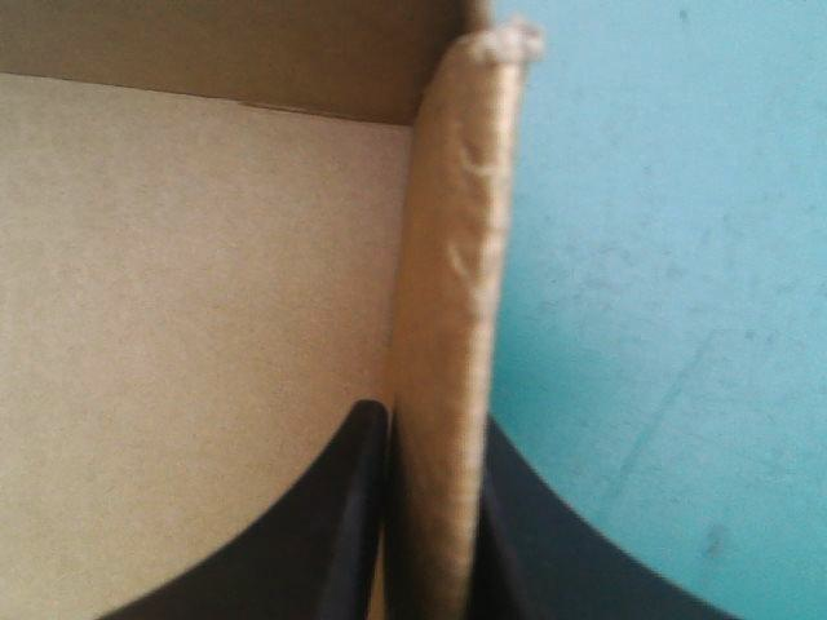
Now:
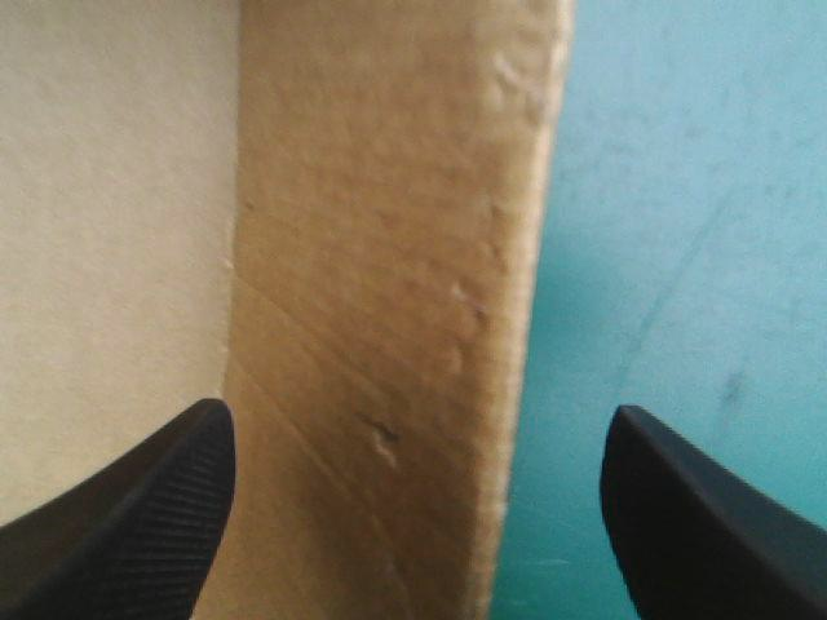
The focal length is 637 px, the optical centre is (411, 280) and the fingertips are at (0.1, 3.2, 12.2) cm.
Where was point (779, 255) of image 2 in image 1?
[760, 402]
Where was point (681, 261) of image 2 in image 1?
[662, 403]
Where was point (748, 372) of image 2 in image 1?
[729, 523]
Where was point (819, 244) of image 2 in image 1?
[800, 394]
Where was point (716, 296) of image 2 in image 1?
[696, 441]
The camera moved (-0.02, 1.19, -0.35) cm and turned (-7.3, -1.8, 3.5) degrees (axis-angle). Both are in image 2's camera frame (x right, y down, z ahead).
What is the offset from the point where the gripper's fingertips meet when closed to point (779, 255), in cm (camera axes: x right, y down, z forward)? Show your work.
Same point in image 1: (760, 402)
Lens distortion: small
With the camera's turn undone = (760, 402) rotated by (7.3, 1.8, -3.5) degrees = (786, 299)
Shift in y = 299 - 255 = 44 px
Pixels from centre = 299 - 280 = 19 px
Depth = (focal length × move down - pixels from centre × move ahead) / shift = (637 × 1.19 - 19 × (-0.35)) / 44 = (758.03 - (-6.65)) / 44 = 764.68 / 44 = 17.4 cm
Right of the camera ≈ 9.9 cm
Down from the camera ≈ -0.7 cm
Offset = (right, down, depth) - fingertips = (9.9, -0.7, 17.4) - (0.1, 3.2, 12.2) = (9.8, -3.9, 5.2) cm
Would closing now pinch that exact spot? no
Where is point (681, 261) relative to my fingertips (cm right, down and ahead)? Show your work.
Same point in image 1: (662, 403)
Lens distortion: small
With the camera's turn undone = (662, 403) rotated by (7.3, 1.8, -3.5) degrees = (686, 305)
Shift in y = 305 - 261 = 44 px
Pixels from centre = 305 - 280 = 25 px
Depth = (focal length × move down - pixels from centre × move ahead) / shift = (637 × 1.19 - 25 × (-0.35)) / 44 = (758.03 - (-8.75)) / 44 = 766.78 / 44 = 17.4 cm
Right of the camera = (x - centre x) × depth / focal length = (681 - 411) × 17.4 / 637 = 7.4 cm
Down from the camera = (y - centre y) × depth / focal length = (261 - 280) × 17.4 / 637 = -0.5 cm
Offset = (right, down, depth) - fingertips = (7.4, -0.5, 17.4) - (0.1, 3.2, 12.2) = (7.3, -3.7, 5.2) cm
Would closing now pinch that exact spot? no
